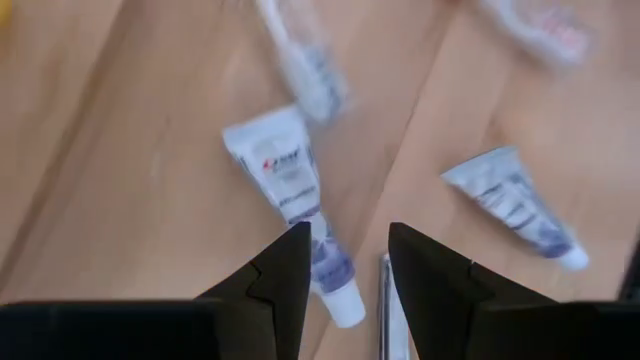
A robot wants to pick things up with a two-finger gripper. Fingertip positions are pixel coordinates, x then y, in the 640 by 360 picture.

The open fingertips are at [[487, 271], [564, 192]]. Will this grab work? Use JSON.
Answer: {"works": true}

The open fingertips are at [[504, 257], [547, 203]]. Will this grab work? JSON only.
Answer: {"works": true}

